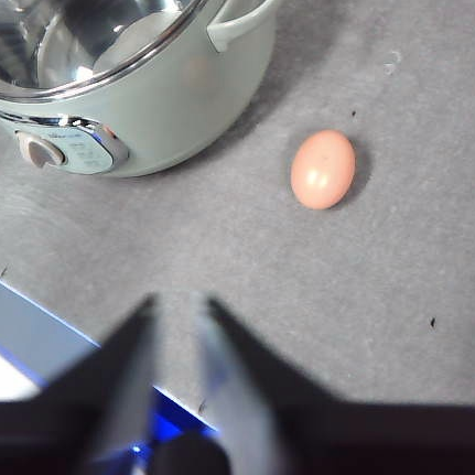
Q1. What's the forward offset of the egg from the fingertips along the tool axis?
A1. About 0.216 meters.

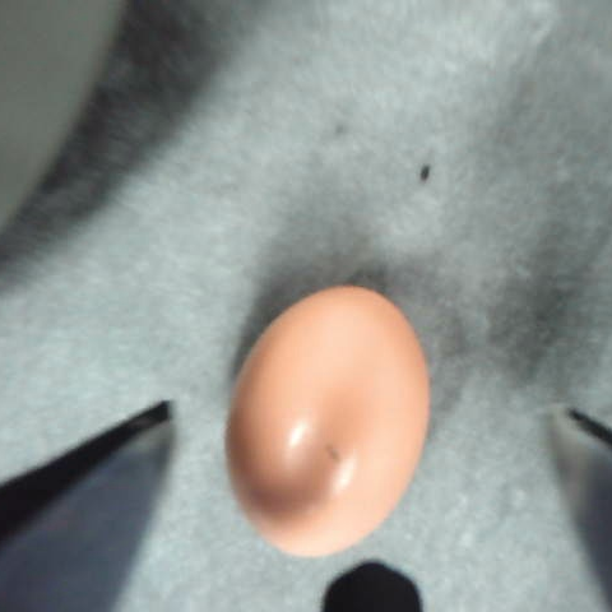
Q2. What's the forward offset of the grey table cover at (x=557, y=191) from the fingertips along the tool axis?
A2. About 0.029 meters.

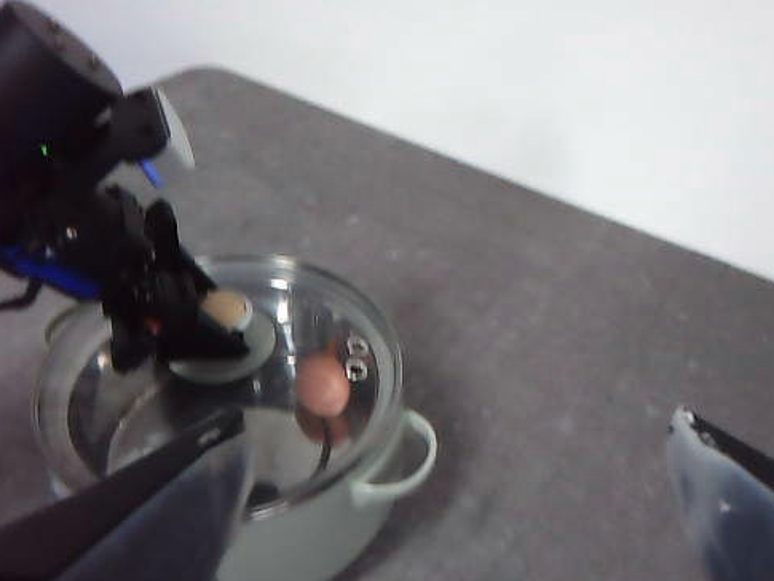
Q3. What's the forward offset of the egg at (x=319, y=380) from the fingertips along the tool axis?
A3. About 0.379 meters.

